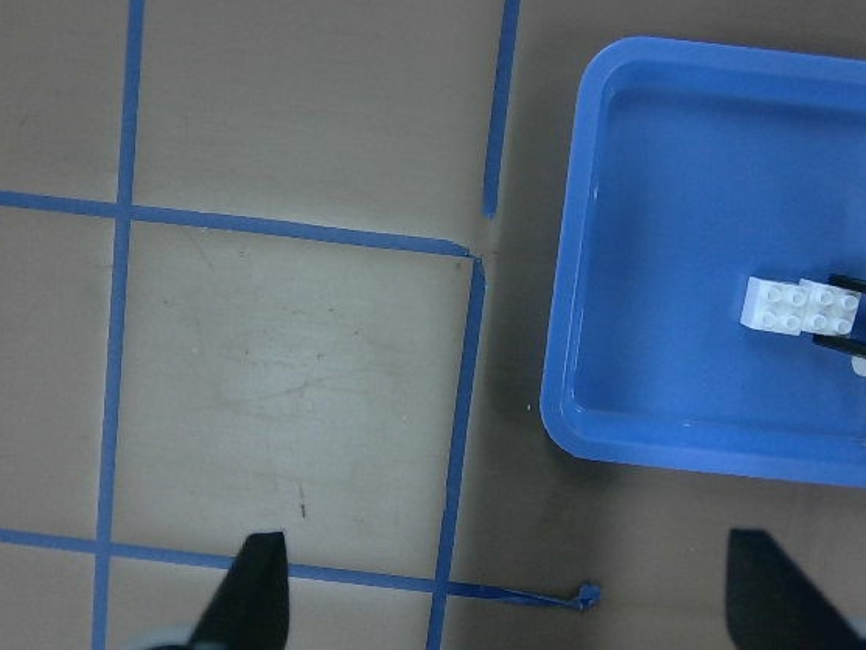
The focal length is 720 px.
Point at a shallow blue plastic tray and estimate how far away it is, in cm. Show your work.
Pixel: (728, 164)
Opposite edges: (741, 473), (785, 53)
Apparent size = √((785 − 741)² + (473 − 53)²) = 422 px
True size ≈ 26.5 cm
Distance = focal length × true size / apparent size = 720 × 26.5 / 422 = 45.2 cm
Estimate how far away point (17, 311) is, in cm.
49.3
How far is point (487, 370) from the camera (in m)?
0.492
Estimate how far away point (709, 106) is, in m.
0.468
